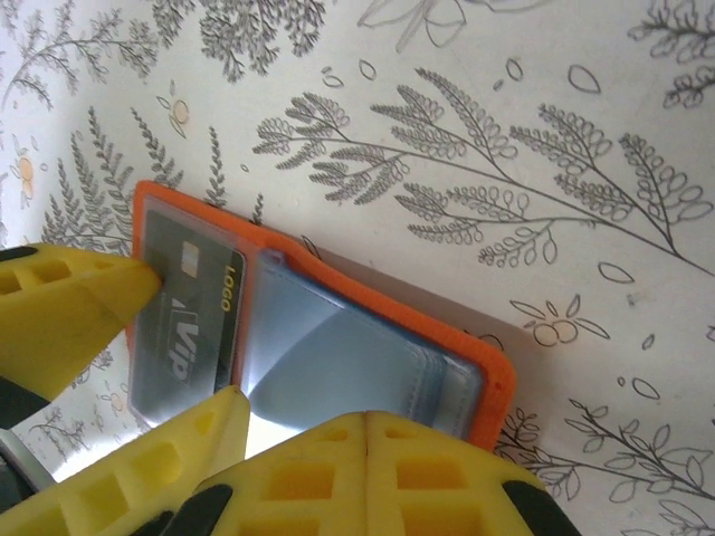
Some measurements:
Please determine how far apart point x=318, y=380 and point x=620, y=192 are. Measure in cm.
The distance is about 8.6 cm.
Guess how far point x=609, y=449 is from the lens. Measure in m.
It's about 0.091 m away.
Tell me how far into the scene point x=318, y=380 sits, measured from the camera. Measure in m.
The depth is 0.122 m.
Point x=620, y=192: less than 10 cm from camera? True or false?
True
